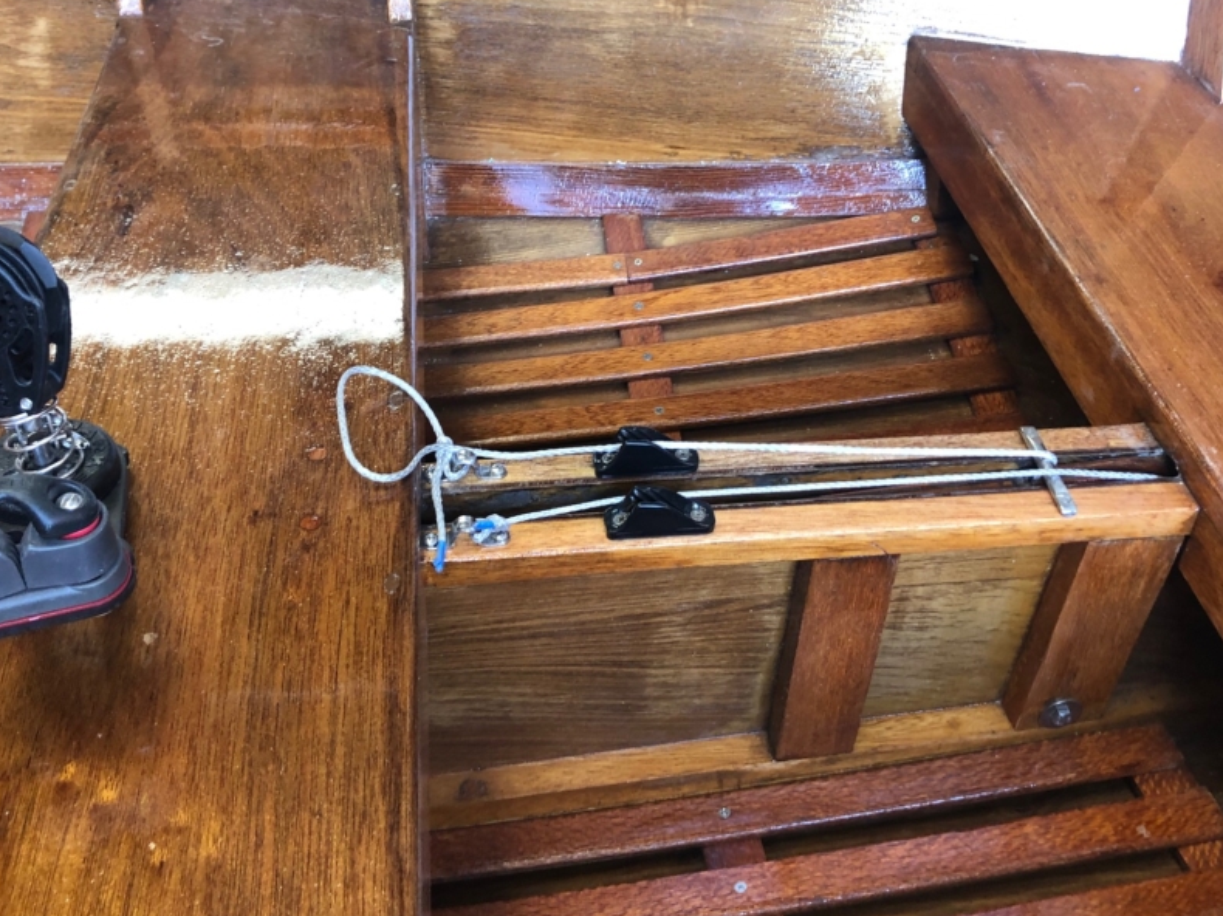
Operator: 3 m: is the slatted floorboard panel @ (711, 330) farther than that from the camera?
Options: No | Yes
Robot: No
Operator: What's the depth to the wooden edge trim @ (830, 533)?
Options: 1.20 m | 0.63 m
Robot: 1.20 m
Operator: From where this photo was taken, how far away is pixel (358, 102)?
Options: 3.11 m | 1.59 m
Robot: 1.59 m
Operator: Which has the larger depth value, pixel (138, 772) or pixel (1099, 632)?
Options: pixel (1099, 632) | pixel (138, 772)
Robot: pixel (1099, 632)
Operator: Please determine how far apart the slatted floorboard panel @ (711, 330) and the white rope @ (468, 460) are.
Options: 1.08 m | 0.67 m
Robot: 0.67 m
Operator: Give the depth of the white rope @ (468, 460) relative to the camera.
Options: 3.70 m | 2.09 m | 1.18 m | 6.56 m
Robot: 1.18 m
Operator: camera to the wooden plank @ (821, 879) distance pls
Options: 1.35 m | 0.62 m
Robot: 1.35 m
